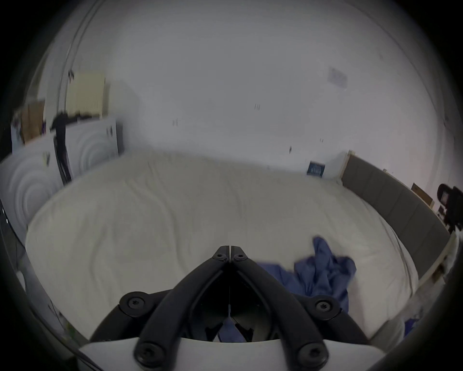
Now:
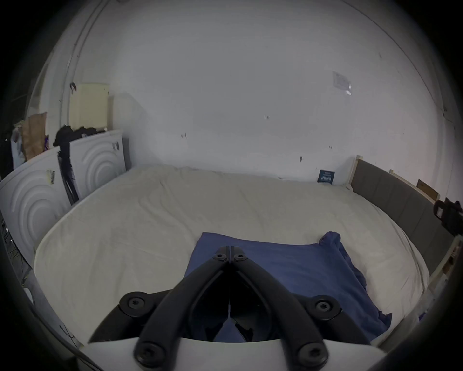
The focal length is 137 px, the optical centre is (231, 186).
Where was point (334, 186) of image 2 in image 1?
[323, 180]
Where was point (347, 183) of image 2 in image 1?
[338, 177]
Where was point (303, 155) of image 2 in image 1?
[293, 145]
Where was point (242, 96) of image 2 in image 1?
[234, 85]
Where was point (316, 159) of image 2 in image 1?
[307, 151]
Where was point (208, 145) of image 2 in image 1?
[198, 132]
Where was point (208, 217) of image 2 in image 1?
[187, 197]
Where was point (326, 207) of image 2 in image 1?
[311, 197]
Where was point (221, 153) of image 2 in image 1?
[210, 140]
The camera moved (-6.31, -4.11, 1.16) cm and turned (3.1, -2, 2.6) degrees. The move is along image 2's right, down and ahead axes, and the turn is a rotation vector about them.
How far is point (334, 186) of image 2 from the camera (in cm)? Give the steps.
Same point in image 1: (323, 180)
Lens distortion: too large to triangulate
Depth ~ 99.0 cm
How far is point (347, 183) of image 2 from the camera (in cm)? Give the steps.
Same point in image 1: (338, 177)
Lens distortion: too large to triangulate
Depth ~ 100.4 cm
